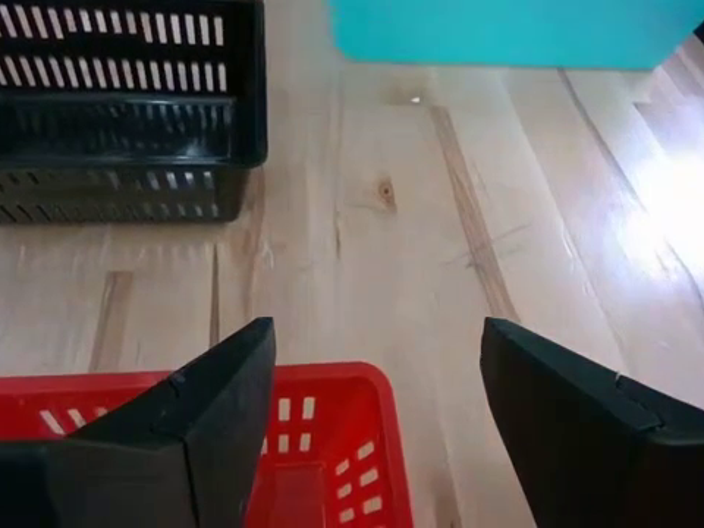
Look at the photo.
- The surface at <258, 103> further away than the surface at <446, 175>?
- No
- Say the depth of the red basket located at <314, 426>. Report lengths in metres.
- 0.149 meters
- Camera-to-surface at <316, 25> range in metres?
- 0.318 meters
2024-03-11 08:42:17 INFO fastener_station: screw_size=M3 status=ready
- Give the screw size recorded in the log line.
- M3
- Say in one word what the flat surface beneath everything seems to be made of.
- Wood
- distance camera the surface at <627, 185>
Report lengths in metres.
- 0.273 meters
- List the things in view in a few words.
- Red basket, black basket, teal object, tabletop, black gripper fingers
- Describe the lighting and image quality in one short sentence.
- The picture is slightly soft, with a bright glare on the right side.
